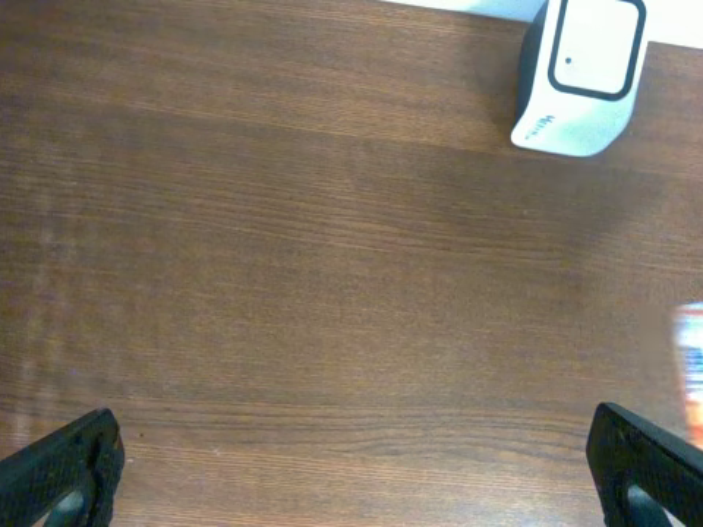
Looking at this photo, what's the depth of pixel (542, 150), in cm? 44.9 cm
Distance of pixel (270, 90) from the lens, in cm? 44.4 cm
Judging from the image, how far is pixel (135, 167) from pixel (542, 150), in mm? 373 mm
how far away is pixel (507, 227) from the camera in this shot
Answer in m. 0.434 m
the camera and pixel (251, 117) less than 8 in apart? No
